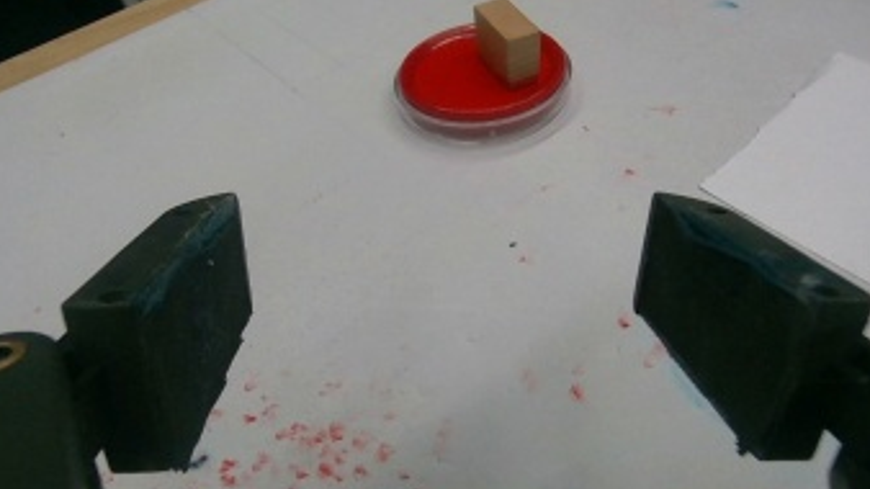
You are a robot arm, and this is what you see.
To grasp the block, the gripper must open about 0.02 meters.
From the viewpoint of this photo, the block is 0.23 meters away.
